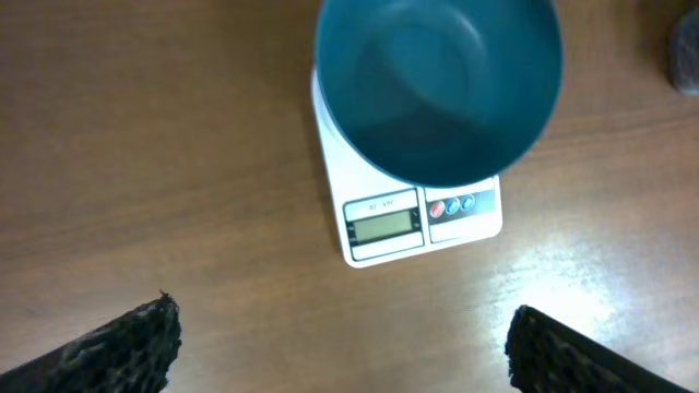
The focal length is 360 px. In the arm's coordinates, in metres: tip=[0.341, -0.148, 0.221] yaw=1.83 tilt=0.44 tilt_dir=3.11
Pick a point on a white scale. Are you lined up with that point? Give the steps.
White scale: at (401, 219)
Spot straight below the gripper: (314, 223)
Error right in the picture ~ 0.077 m
Error up in the picture ~ 0.005 m
Picture right, in the arm's axes = (cos(yaw), sin(yaw)) = (cos(1.83), sin(1.83)) = (-0.256, 0.967)
Picture up, in the arm's axes = (-sin(yaw), cos(yaw)) = (-0.967, -0.256)
Move = error right * picture right + error up * picture up = 0.077 * (-0.256, 0.967) + 0.005 * (-0.967, -0.256) = (-0.025, 0.073) m
Goal = tip + move = (0.341, -0.148) + (-0.025, 0.073) = (0.316, -0.075) m
Length of the move = sqrt((-0.025)**2 + 0.073**2) = 0.077 m
Lined up (within 0.02 m)? 0.077 >= 0.02, so no
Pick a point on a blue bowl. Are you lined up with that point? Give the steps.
Blue bowl: at (440, 69)
Spot straight below the gripper: (314, 223)
Error right in the picture ~ 0.100 m
Error up in the picture ~ 0.133 m
Picture right, in the arm's axes = (cos(yaw), sin(yaw)) = (cos(1.83), sin(1.83)) = (-0.256, 0.967)
Picture up, in the arm's axes = (-sin(yaw), cos(yaw)) = (-0.967, -0.256)
Move = error right * picture right + error up * picture up = 0.100 * (-0.256, 0.967) + 0.133 * (-0.967, -0.256) = (-0.154, 0.063) m
Goal = tip + move = (0.341, -0.148) + (-0.154, 0.063) = (0.187, -0.085) m
Length of the move = sqrt((-0.154)**2 + 0.063**2) = 0.166 m
Lined up (within 0.02 m)? 0.166 >= 0.02, so no
